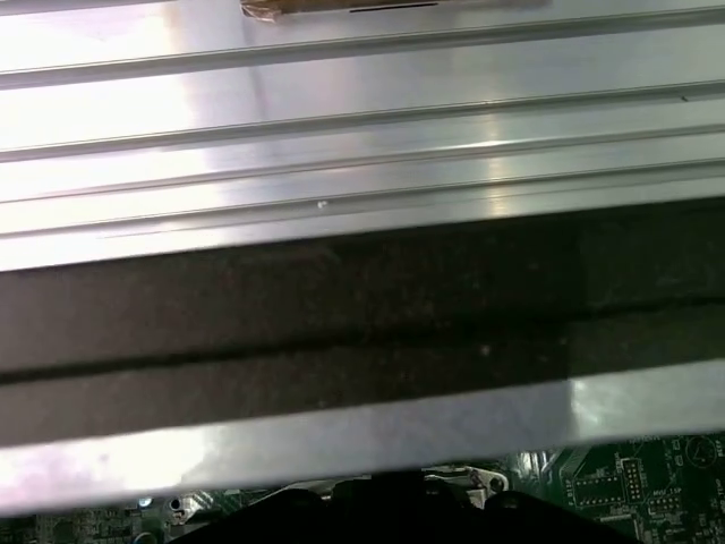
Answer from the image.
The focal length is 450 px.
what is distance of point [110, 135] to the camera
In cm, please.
about 21.4 centimetres
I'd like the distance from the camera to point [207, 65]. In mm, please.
about 219 millimetres
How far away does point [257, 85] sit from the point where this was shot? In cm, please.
about 21.9 centimetres
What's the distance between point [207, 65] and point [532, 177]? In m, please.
about 0.168 metres
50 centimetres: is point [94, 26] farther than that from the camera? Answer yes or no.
no
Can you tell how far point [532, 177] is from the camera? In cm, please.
about 21.5 centimetres
